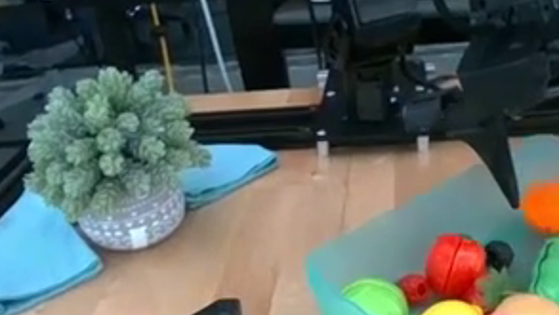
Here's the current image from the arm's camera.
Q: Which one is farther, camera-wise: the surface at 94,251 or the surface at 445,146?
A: the surface at 445,146
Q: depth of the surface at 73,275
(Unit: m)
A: That's 0.519 m.
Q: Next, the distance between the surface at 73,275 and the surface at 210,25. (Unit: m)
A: Estimated: 0.557 m.
